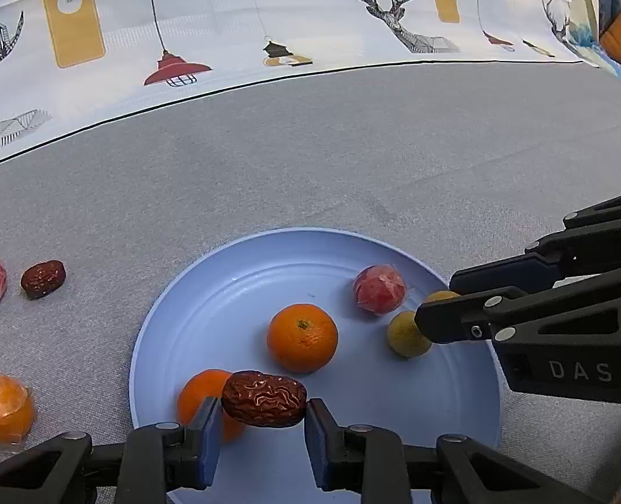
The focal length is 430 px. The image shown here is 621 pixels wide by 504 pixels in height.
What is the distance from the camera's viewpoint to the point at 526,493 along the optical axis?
6.3 cm

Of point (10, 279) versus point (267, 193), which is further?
point (267, 193)

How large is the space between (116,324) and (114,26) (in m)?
0.389

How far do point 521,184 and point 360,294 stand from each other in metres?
0.254

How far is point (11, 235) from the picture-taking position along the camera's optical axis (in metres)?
0.274

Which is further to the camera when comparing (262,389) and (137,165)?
(137,165)

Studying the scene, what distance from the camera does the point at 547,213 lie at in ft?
1.227

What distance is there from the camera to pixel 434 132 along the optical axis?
43.4cm

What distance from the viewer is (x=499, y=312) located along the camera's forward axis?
0.448ft

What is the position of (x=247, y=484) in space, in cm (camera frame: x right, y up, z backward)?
(-2.9, -11.2, -18.4)

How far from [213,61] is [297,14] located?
0.518 ft

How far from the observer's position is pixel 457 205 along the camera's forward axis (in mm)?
356

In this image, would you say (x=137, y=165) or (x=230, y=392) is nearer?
(x=230, y=392)

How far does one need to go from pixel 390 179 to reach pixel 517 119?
26.9 centimetres

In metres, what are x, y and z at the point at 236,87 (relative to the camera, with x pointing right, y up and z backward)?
(-0.078, 0.185, -0.447)

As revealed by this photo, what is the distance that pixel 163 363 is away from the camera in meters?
0.214

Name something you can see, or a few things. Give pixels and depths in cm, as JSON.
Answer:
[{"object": "grey cloth", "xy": [279, 162], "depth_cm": 36.1}, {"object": "printed sheet", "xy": [220, 7], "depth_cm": 48.6}, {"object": "wrinkled red date", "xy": [264, 398], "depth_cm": 14.5}, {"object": "blue plate", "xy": [186, 323], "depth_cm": 23.4}]

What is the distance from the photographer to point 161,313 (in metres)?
0.223
